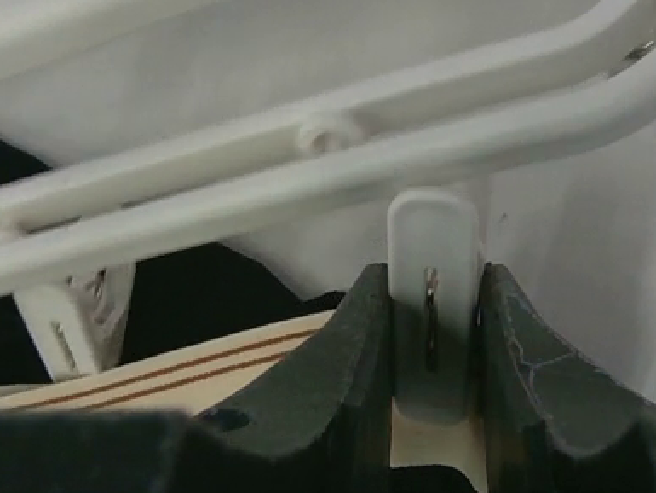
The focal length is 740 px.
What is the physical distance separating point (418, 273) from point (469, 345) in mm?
16

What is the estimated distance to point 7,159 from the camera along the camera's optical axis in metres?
0.25

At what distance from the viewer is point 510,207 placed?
0.20 meters

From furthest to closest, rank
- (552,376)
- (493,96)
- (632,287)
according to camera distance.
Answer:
(632,287)
(493,96)
(552,376)

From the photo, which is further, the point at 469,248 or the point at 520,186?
the point at 520,186

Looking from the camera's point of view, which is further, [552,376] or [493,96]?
[493,96]

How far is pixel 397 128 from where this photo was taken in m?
0.12

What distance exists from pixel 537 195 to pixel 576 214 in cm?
1.2

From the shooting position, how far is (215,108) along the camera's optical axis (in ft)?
0.76

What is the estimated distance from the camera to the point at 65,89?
252 mm

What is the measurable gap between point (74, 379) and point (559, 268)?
0.423 feet

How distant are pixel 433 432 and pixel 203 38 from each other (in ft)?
0.50

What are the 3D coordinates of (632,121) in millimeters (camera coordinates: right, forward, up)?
(46, 104, 19)

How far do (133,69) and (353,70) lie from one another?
7.4cm

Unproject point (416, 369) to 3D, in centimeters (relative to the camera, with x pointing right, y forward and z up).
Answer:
(1.6, 13.1, -2.2)

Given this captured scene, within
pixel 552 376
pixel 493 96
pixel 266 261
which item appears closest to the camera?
pixel 552 376

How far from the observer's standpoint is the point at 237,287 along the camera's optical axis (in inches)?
8.48

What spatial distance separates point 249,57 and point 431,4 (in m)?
0.06

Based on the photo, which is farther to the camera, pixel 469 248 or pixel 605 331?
pixel 605 331

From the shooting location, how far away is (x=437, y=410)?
0.445 ft

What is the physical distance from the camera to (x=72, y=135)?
0.25 meters

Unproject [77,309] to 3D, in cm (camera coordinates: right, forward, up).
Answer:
(-5.8, 18.6, -1.4)

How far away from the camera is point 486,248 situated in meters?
0.20
